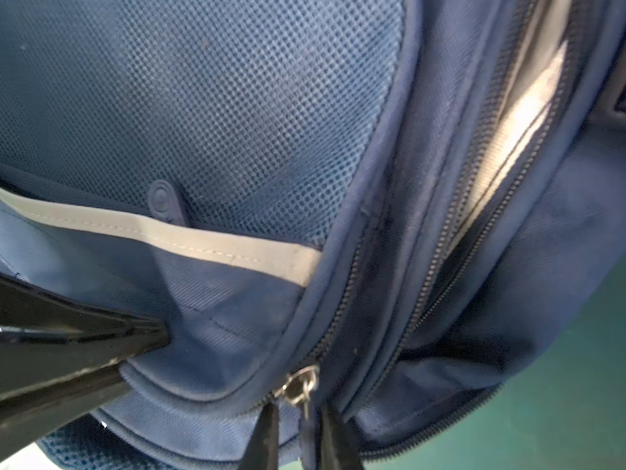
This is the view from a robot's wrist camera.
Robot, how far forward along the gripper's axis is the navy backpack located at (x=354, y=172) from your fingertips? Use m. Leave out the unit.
0.017

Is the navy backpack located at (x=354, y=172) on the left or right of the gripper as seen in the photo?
right

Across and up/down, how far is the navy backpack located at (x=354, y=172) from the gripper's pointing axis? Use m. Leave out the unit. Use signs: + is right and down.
[0.016, -0.069]

